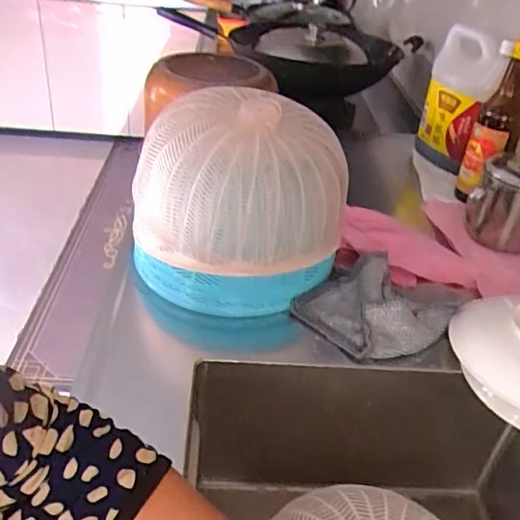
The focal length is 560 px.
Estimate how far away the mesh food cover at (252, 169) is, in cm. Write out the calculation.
Edges: (132, 180), (348, 180)
Actual span ≈ 23.3 cm
Span in pixels = 348 − 132 = 216 px
Depth = focal length × actual span ÷ span in pixels = 560 × 23.3 ÷ 216 = 60.4 cm
